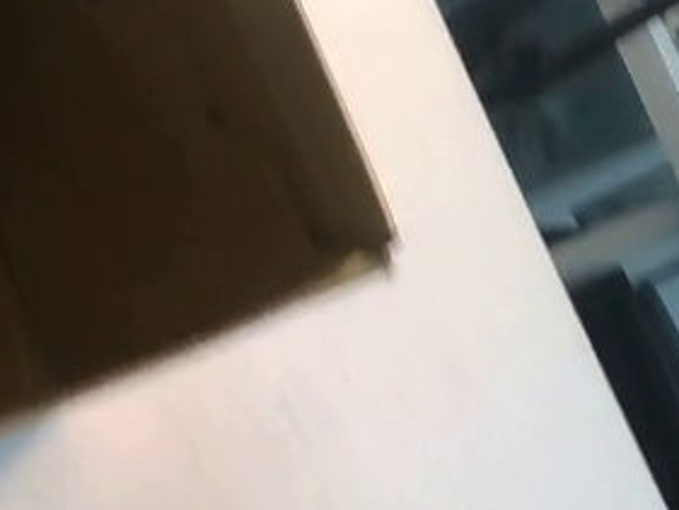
(1) Please report the distance between the lens and point (x=167, y=496). Roughly is fine.
Solution: Approx. 48 cm.
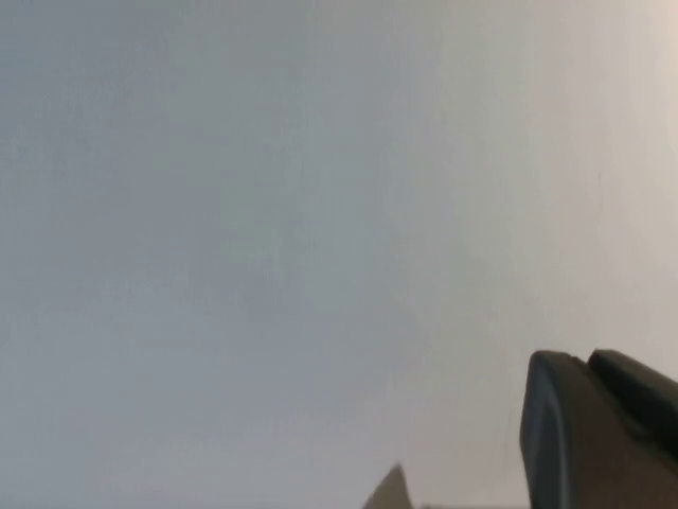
(2) Please report the distance between the lens and point (x=654, y=197). Roughly is fine.
Solution: Approx. 84 cm.
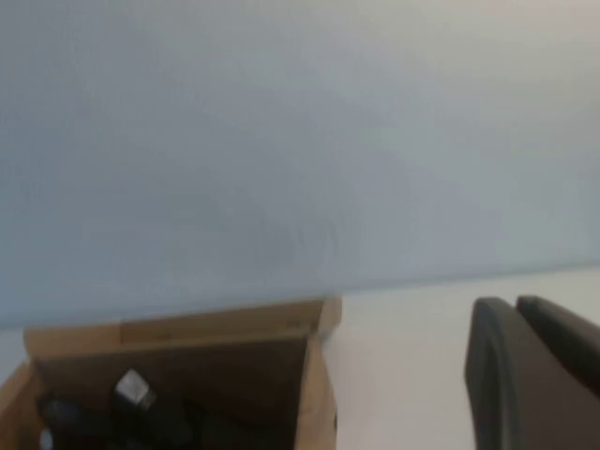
(3) Please report the distance between the lens and point (x=358, y=301). Roughly is fine.
Solution: Approx. 83 cm.
